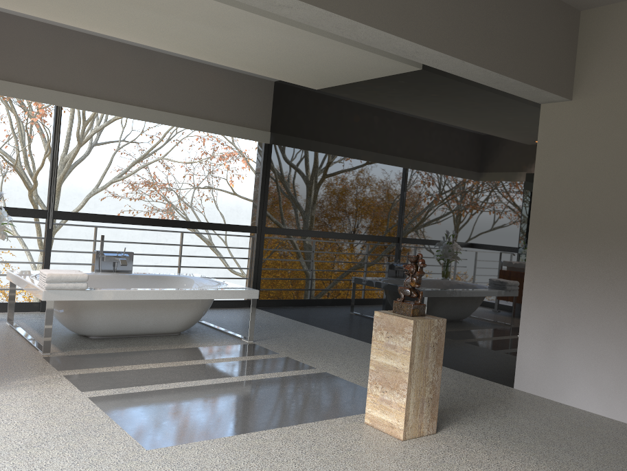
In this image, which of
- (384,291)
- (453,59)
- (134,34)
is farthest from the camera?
(384,291)

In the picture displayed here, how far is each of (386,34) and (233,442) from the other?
7.93 ft

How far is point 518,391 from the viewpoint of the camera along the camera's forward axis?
4.84 metres

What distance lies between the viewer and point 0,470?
8.82 ft

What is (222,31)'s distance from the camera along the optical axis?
531 centimetres

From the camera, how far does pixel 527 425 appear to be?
13.0 feet

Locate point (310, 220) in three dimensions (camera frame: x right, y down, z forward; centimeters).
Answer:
(-4, -18, 725)

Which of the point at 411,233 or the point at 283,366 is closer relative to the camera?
the point at 283,366

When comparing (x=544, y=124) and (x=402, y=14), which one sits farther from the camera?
(x=544, y=124)

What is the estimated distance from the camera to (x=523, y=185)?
4.97 meters

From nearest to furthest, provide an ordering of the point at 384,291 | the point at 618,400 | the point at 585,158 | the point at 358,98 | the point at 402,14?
1. the point at 402,14
2. the point at 618,400
3. the point at 585,158
4. the point at 384,291
5. the point at 358,98

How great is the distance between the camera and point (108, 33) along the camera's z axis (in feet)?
18.7

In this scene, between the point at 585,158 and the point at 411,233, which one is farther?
the point at 411,233

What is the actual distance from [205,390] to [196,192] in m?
5.51

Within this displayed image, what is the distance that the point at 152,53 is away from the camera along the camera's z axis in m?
7.01

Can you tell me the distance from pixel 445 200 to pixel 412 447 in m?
2.78

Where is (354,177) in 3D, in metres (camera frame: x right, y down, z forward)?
(0.44, -0.64, 6.66)

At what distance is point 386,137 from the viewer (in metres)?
6.28

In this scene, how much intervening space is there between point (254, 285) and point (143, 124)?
2.96 m

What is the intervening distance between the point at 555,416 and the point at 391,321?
158cm

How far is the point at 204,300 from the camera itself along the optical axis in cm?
581

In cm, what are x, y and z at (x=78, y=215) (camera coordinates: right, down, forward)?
(-256, -22, 668)

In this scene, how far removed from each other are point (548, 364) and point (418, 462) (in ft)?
6.55
